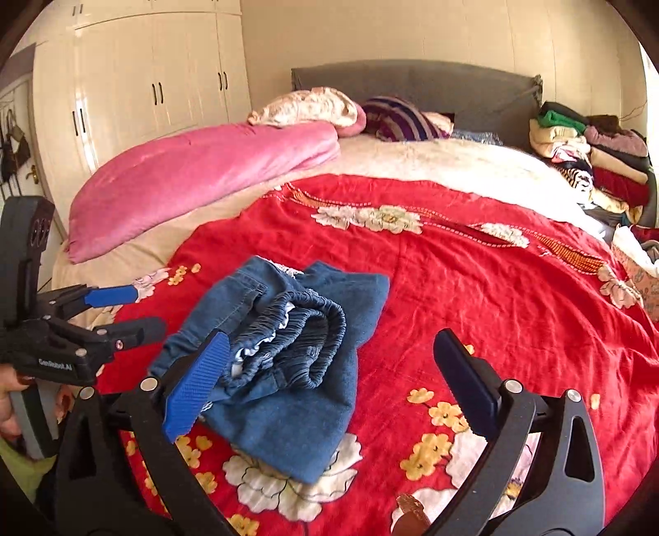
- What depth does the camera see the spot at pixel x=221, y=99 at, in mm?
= 2127
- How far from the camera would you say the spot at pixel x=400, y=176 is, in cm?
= 72.1
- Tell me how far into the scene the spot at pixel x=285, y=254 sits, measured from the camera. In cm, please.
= 37.1
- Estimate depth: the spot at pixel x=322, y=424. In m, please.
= 0.166
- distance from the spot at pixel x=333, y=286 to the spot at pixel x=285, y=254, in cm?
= 11.9
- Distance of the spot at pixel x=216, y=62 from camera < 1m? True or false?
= False.
